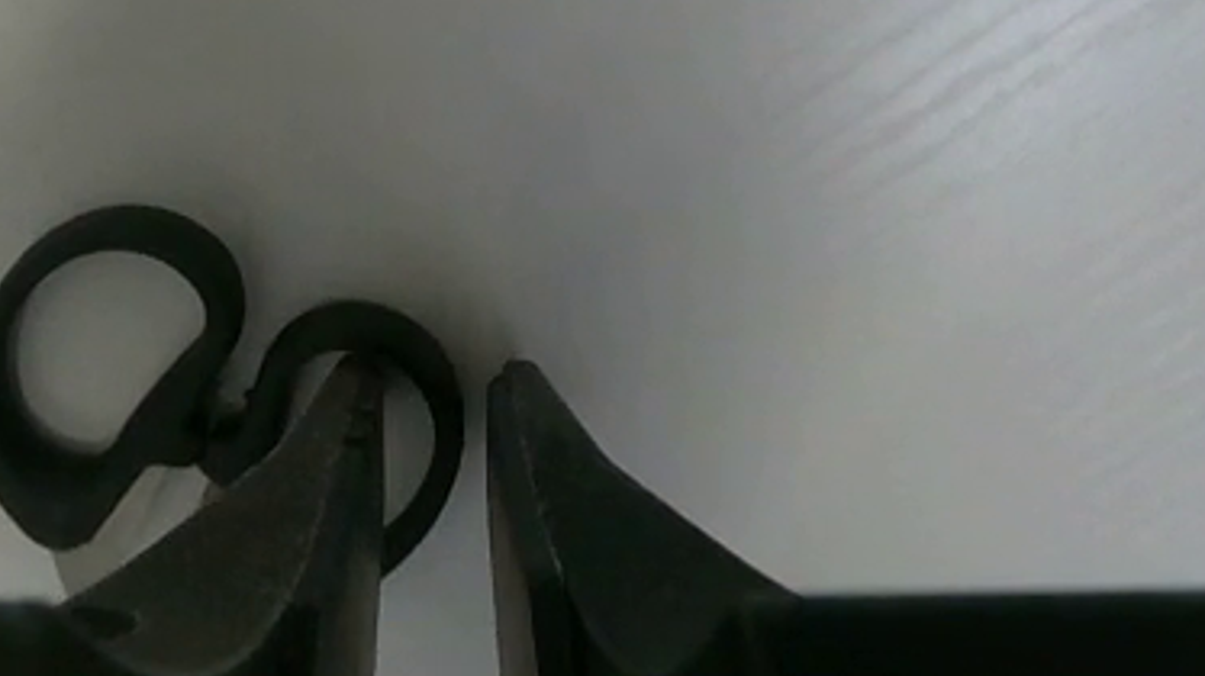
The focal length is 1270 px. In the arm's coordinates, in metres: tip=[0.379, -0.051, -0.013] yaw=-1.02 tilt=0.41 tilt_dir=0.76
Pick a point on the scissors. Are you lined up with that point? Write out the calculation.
Scissors: pixel (59, 490)
Spot straight below the gripper: (433, 391)
Gap right in the picture ≈ -0.046 m
Gap up in the picture ≈ -0.015 m
Picture right, in the arm's axes = (cos(yaw), sin(yaw)) = (cos(-1.02), sin(-1.02)) = (0.523, -0.852)
Picture up, in the arm's axes = (-sin(yaw), cos(yaw)) = (0.852, 0.523)
Move = gap right × picture right + gap up × picture up = -0.046 × (0.523, -0.852) + (-0.015) × (0.852, 0.523) = (-0.037, 0.031) m
Goal = tip + move = (0.379, -0.051) + (-0.037, 0.031) = (0.342, -0.020) m
Length of the move = √((-0.037)² + 0.031²) = 0.048 m
Lined up (within 0.02 m)? 0.048 ≥ 0.02, so no
